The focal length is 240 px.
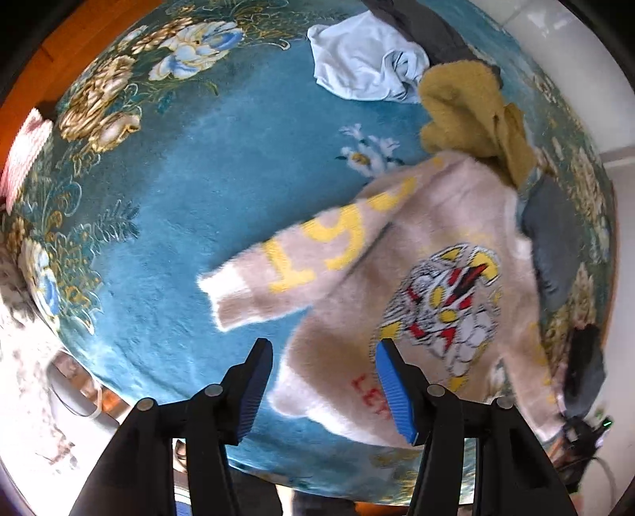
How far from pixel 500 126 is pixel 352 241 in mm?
262

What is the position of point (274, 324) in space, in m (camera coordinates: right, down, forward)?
(-0.058, 0.060, 0.291)

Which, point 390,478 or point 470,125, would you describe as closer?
point 470,125

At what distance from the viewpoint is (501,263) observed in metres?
0.31

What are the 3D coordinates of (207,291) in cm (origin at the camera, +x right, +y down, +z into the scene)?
(-13.5, 1.9, 26.5)

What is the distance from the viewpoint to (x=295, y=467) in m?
0.30

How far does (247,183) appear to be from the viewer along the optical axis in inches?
11.05

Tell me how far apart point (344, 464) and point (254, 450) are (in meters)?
0.15

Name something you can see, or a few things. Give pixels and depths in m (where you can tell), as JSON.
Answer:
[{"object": "light blue shirt", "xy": [365, 59]}, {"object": "fuzzy beige sweater", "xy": [429, 258], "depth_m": 0.300}, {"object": "yellow garment", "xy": [472, 115], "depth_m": 0.226}, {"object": "dark grey garment", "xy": [420, 28]}, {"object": "teal floral cloth", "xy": [198, 178], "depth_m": 0.271}]

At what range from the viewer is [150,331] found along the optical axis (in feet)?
0.87

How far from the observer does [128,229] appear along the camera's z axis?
25.7 centimetres

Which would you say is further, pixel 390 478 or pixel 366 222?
pixel 390 478

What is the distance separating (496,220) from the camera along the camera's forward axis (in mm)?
274

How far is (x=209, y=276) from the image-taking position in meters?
0.26

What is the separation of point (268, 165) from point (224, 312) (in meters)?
0.19

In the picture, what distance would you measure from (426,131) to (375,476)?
57.2 cm

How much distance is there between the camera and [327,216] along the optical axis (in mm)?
224
